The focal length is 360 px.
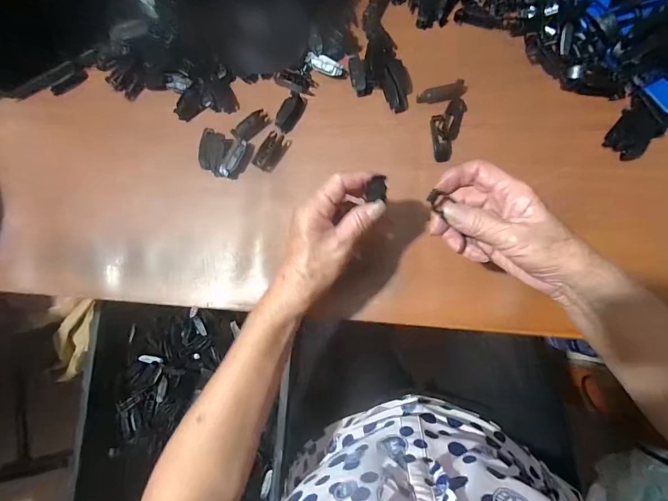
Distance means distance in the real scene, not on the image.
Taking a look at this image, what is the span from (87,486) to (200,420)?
67.8cm

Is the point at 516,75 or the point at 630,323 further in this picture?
the point at 516,75

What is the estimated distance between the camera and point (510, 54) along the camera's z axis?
1.357 feet

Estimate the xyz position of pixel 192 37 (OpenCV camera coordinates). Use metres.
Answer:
(-0.169, -0.256, 0.431)

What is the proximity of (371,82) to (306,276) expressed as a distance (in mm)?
262

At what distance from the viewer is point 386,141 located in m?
0.43

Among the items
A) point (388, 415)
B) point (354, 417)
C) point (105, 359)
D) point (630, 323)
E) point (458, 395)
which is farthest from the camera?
point (105, 359)

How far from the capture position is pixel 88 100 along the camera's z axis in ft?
1.59

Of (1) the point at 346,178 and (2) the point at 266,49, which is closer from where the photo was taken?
(1) the point at 346,178

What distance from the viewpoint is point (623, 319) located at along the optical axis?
26.5 cm

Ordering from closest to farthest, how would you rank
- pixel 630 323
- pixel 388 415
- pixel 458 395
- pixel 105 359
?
1. pixel 630 323
2. pixel 388 415
3. pixel 458 395
4. pixel 105 359

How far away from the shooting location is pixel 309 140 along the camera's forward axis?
43.8 centimetres

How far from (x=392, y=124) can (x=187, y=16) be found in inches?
10.77

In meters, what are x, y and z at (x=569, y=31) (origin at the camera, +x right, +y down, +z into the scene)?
(0.266, -0.247, 0.396)

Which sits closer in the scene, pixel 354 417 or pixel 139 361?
pixel 354 417

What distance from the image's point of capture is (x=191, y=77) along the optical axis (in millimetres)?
444

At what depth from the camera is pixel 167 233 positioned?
1.472 feet

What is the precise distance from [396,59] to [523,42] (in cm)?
14.5

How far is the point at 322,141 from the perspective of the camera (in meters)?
0.44

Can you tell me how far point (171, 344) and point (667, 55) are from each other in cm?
94.5

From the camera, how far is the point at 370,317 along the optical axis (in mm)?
398

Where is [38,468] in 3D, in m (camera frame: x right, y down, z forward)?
(-0.748, 0.552, 0.927)

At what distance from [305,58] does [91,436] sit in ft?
2.72
